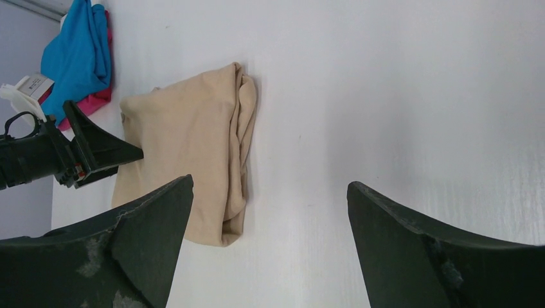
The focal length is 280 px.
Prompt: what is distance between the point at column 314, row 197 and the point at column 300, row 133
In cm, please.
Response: 7.1 centimeters

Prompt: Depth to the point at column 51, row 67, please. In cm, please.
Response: 59.4 centimeters

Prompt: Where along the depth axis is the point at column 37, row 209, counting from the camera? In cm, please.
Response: 67.6 centimeters

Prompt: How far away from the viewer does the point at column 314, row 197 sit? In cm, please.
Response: 28.9 centimeters

